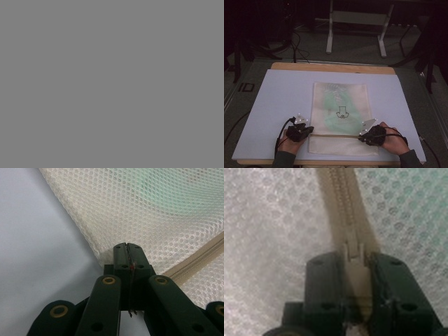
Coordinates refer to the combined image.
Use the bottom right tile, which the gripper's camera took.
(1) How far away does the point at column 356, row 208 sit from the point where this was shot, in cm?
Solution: 11.9 cm or so.
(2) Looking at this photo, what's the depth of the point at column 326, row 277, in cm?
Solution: Looks like 9.2 cm.
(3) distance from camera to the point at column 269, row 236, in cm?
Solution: 13.4 cm from the camera.
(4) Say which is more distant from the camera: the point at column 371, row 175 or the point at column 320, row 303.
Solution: The point at column 371, row 175 is the farther one.
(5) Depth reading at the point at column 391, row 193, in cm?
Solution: I'd estimate 14.1 cm.
